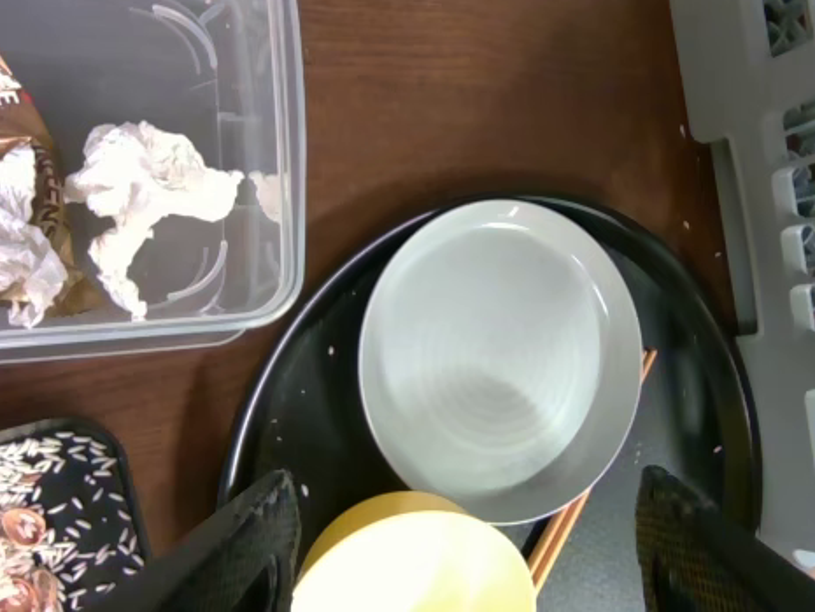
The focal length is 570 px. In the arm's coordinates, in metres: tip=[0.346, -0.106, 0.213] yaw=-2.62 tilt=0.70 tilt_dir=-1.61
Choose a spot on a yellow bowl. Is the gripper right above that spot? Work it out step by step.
Yellow bowl: pixel (405, 556)
Spot straight below the gripper: (294, 409)
Error right in the picture ≈ 0.048 m
Error up in the picture ≈ -0.067 m
Picture right, in the arm's axes = (cos(yaw), sin(yaw)) = (cos(-2.62), sin(-2.62)) = (-0.867, -0.498)
Picture up, in the arm's axes = (-sin(yaw), cos(yaw)) = (0.498, -0.867)
Move = error right × picture right + error up × picture up = 0.048 × (-0.867, -0.498) + (-0.067) × (0.498, -0.867) = (-0.075, 0.034) m
New position = tip + move = (0.346, -0.106) + (-0.075, 0.034) = (0.271, -0.072) m
Distance to move = √((-0.075)² + 0.034²) = 0.082 m
Lined up (within 0.02 m)? 0.082 ≥ 0.02, so no
